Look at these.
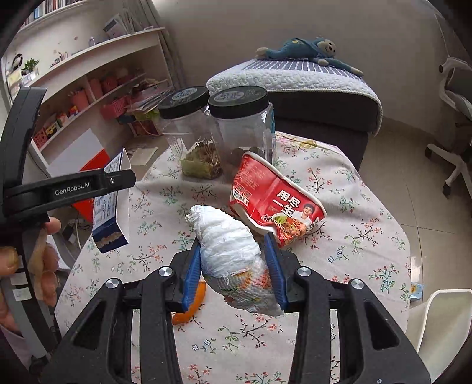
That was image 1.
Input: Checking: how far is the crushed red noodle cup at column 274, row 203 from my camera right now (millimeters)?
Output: 248 mm
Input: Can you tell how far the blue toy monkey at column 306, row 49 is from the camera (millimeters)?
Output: 547 mm
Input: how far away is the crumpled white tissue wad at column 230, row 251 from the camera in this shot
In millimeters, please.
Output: 102 mm
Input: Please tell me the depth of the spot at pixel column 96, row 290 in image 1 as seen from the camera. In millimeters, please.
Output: 224 mm
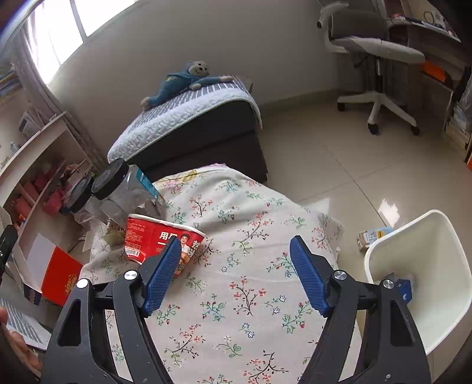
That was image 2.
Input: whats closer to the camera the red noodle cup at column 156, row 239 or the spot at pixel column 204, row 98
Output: the red noodle cup at column 156, row 239
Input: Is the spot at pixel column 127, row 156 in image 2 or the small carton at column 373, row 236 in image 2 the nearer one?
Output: the small carton at column 373, row 236 in image 2
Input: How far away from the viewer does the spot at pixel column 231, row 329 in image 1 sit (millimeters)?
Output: 181 mm
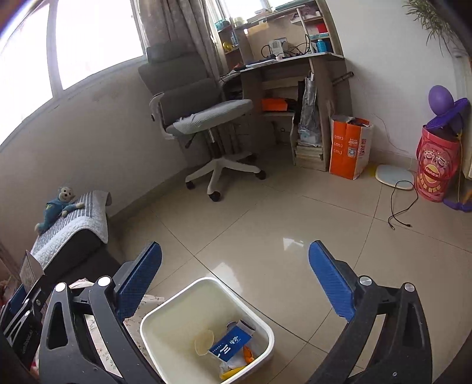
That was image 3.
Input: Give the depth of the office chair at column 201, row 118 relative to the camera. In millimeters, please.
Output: 815 mm
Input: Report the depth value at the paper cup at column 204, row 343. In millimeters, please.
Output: 365 mm
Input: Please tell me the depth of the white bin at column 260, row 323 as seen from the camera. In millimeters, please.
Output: 248 mm
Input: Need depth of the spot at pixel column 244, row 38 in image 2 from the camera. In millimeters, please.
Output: 770 mm
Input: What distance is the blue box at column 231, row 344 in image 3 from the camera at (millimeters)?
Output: 336 mm
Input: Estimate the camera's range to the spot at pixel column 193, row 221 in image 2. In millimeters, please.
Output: 342 mm
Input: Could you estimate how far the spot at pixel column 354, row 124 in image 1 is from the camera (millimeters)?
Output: 422 mm
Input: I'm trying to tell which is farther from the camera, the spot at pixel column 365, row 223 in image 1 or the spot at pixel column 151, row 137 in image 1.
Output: the spot at pixel column 151, row 137 in image 1
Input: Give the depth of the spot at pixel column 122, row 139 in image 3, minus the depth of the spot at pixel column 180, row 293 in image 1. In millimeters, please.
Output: 988 mm
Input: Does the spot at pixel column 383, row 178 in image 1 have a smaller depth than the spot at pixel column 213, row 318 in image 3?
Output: no
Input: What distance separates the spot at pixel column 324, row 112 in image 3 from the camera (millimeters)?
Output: 840 mm
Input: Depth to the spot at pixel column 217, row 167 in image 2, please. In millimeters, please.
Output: 437 mm
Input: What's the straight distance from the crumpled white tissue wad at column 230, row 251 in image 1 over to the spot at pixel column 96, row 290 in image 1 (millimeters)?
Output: 318 mm
